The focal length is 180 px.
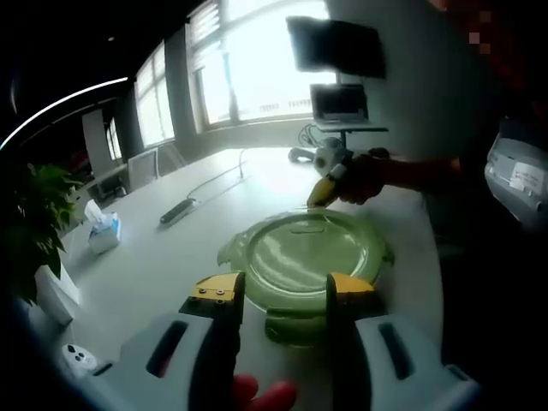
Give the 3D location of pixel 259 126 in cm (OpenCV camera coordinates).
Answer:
(-19.0, -67.7, 161.1)

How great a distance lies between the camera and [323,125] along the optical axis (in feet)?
2.84

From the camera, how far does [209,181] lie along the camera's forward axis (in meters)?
0.68

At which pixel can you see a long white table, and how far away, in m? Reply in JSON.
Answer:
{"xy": [214, 231], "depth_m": 0.371}

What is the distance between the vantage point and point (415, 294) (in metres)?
0.17

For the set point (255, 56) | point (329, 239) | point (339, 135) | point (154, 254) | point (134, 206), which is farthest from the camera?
point (255, 56)

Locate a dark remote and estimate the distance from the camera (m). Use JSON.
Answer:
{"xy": [175, 211], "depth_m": 0.441}

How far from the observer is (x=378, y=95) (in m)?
0.91

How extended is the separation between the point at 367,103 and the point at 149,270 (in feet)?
4.38

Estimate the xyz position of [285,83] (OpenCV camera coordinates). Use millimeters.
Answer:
(56, -1007, 1368)

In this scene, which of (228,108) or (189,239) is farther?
(228,108)

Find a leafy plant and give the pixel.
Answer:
[34,223]

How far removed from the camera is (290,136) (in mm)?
1502

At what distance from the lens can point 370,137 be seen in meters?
1.08

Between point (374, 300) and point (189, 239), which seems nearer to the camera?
point (374, 300)

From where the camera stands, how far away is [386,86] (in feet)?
2.80

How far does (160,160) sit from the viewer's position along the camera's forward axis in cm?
158.5

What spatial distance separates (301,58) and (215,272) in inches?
37.18

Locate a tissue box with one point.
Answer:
[103,233]

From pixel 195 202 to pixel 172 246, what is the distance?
7.77 inches

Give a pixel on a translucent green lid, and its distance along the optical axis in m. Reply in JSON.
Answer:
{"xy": [304, 248], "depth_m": 0.199}

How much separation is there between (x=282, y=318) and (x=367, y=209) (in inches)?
12.89
